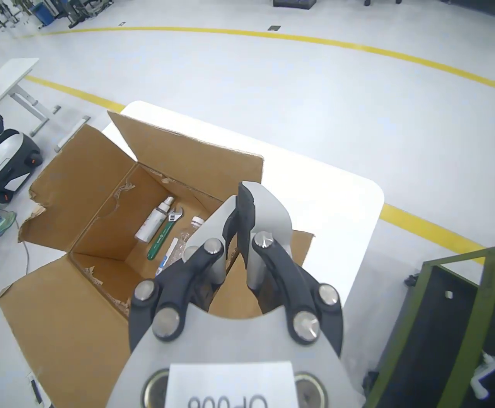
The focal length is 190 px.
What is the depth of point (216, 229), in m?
0.099
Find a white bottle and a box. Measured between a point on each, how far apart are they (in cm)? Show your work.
White bottle: pixel (157, 217), depth ≈ 48.6 cm
Box: pixel (66, 313), depth ≈ 26.3 cm
Offset in the image plane ≈ 13.2 cm
Depth offset = 48.6 - 26.3 = 22.3 cm
Total distance = √(offset in the image plane² + depth offset²) = √(13.2² + 22.3²) = 25.9 cm
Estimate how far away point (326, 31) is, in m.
1.699
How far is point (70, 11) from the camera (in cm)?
315.7
